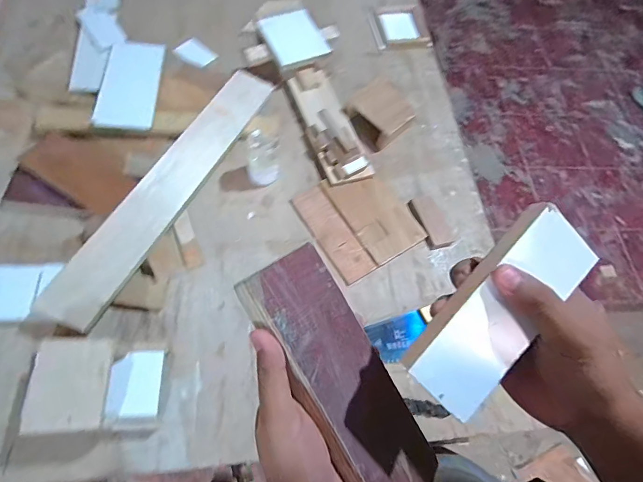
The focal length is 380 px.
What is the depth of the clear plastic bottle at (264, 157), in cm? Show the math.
Endpoints: (258, 129), (260, 186)
Actual span ≈ 11.7 cm
Span in pixels = √((260 − 258)² + (186 − 129)²) = 57 px
Depth = focal length × actual span ÷ span in pixels = 380 × 11.7 ÷ 57 = 78.0 cm
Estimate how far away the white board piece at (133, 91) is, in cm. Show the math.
Endpoints: (135, 43), (121, 129)
Actual span ≈ 19.4 cm
Span in pixels = √((135 − 121)² + (129 − 43)²) = 87 px
Depth = focal length × actual span ÷ span in pixels = 380 × 19.4 ÷ 87 = 84.7 cm
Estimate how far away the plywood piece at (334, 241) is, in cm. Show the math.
Endpoints: (301, 193), (362, 278)
Actual span ≈ 21.5 cm
Span in pixels = √((362 − 301)² + (278 − 193)²) = 105 px
Depth = focal length × actual span ÷ span in pixels = 380 × 21.5 ÷ 105 = 77.8 cm
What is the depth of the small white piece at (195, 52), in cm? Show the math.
Endpoints: (181, 43), (208, 64)
Actual span ≈ 8.5 cm
Span in pixels = √((208 − 181)² + (64 − 43)²) = 34 px
Depth = focal length × actual span ÷ span in pixels = 380 × 8.5 ÷ 34 = 95.0 cm
